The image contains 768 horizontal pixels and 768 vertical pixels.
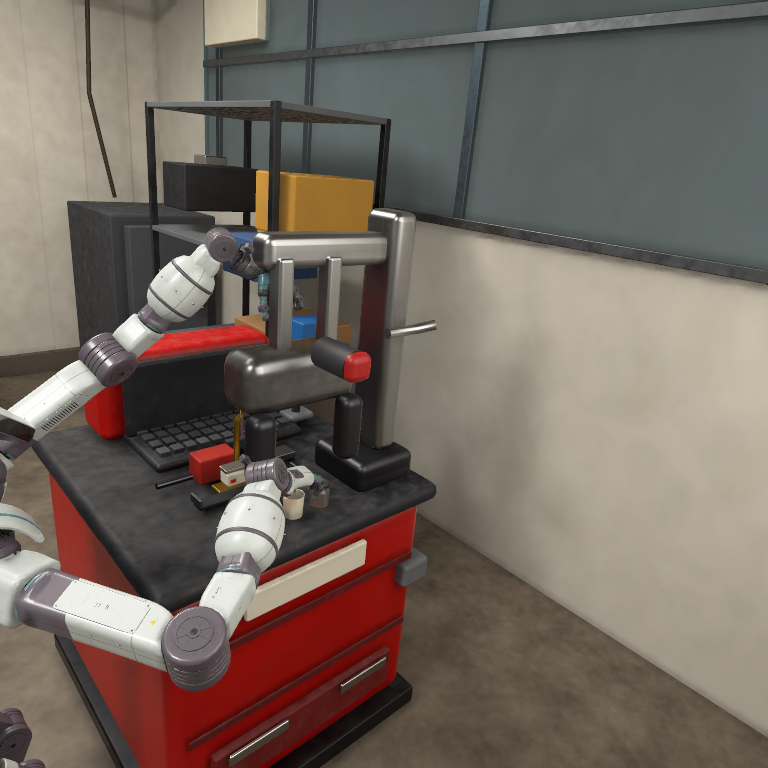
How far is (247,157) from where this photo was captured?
13.230ft

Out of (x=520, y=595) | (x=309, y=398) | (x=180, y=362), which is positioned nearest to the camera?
(x=309, y=398)

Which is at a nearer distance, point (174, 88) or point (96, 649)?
point (96, 649)

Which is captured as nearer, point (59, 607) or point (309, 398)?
point (59, 607)

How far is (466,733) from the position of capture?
2.374m

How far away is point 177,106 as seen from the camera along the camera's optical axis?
324.3 centimetres

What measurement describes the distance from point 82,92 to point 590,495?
5.170 meters

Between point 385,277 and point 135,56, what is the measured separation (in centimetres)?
475.3

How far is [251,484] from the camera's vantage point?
4.616 feet

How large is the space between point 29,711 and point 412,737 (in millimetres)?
1478

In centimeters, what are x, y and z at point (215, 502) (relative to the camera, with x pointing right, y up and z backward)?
(-52.9, -37.2, -187.7)

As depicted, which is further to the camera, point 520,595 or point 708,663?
point 520,595

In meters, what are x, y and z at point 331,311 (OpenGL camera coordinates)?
(-0.158, 0.218, -1.799)

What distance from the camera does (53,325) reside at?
5517 millimetres

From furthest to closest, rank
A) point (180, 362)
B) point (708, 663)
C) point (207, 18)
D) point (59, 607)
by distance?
point (207, 18) → point (708, 663) → point (180, 362) → point (59, 607)

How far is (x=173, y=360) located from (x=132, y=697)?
44.91 inches

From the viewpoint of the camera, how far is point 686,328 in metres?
2.439

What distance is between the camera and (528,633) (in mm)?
2925

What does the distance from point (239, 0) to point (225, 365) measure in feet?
11.824

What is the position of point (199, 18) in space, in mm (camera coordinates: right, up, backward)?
(-1468, 2908, -4754)

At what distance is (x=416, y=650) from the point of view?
2757 millimetres

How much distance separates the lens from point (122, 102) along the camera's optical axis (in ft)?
17.467

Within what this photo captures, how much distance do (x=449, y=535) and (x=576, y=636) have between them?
95.1cm
